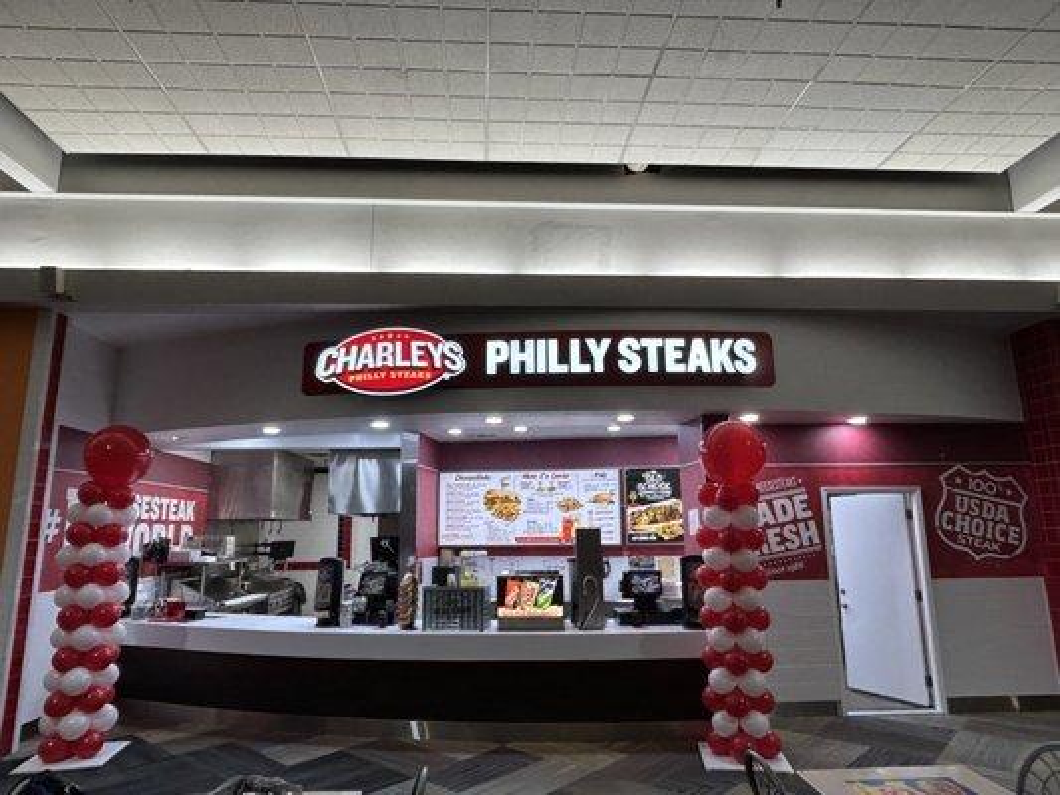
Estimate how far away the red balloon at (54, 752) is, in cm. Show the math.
Endpoints: (37, 751), (71, 752)
Physical span: about 24.6 cm
Span in the image = sqrt((71 - 37)^2 + (752 - 751)^2) = 34 px
Focal length: about 650 px
Distance = focal length * physical span / span in the image = 650 * 24.6 / 34 = 470.3 cm
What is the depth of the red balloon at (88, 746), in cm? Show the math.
Endpoints: (100, 733), (77, 757)
Physical span: about 24.3 cm
Span in the image = sqrt((100 - 77)^2 + (757 - 733)^2) = 33 px
Distance = focal length * physical span / span in the image = 650 * 24.3 / 33 = 478.6 cm
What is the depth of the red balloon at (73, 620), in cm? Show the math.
Endpoints: (56, 618), (87, 618)
Physical span: about 22.6 cm
Span in the image = 87 - 56 = 31 px
Distance = focal length * physical span / span in the image = 650 * 22.6 / 31 = 473.9 cm
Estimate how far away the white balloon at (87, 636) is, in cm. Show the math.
Endpoints: (69, 638), (103, 637)
Physical span: about 24.9 cm
Span in the image = sqrt((103 - 69)^2 + (638 - 637)^2) = 34 px
Distance = focal length * physical span / span in the image = 650 * 24.9 / 34 = 476.0 cm
